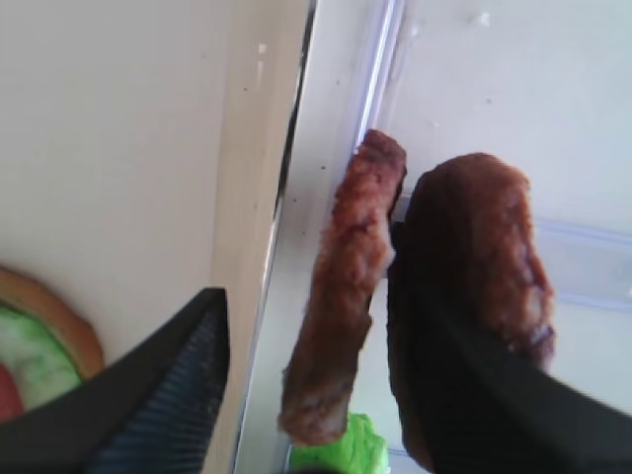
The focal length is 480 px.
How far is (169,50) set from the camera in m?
0.167

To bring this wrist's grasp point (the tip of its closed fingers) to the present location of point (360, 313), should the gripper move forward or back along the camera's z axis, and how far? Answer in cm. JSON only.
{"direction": "back", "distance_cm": 1.9}

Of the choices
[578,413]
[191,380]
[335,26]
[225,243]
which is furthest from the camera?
[225,243]

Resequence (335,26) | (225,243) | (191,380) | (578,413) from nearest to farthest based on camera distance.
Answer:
(578,413) → (191,380) → (335,26) → (225,243)

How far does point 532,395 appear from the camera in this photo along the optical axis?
0.236 feet

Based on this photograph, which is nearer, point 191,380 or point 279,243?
point 191,380

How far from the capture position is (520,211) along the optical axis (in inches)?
4.37

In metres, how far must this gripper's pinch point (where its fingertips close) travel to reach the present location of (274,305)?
0.087

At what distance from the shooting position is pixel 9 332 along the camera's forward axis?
181 mm

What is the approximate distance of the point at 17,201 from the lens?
18.7cm

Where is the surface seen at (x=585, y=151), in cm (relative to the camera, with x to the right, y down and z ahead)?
(9.9, -2.6, 18.1)

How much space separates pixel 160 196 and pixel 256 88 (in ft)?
0.183

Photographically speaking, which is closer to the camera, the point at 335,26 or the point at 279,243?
the point at 335,26

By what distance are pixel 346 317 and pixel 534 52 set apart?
0.124 meters

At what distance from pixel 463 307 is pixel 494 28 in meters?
0.107

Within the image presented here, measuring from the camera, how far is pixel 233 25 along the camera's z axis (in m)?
0.164

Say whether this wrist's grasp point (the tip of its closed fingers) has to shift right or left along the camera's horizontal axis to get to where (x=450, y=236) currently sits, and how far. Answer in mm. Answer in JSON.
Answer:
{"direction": "right", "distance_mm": 34}

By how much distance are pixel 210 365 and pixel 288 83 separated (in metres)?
0.105

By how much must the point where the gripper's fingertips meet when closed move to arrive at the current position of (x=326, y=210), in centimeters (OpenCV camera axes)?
(0.3, -2.9, 6.9)

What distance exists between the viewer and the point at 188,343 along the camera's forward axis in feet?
0.296

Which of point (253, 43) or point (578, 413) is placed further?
point (253, 43)

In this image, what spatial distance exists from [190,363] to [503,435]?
5.5cm

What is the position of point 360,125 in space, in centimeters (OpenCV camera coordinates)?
(1.6, -3.5, 17.9)

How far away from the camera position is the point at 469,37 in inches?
6.58

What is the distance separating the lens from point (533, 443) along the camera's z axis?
0.189 ft

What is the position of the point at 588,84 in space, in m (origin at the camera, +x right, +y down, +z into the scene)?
(0.095, -0.048, 0.172)

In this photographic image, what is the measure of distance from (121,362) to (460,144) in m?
0.141
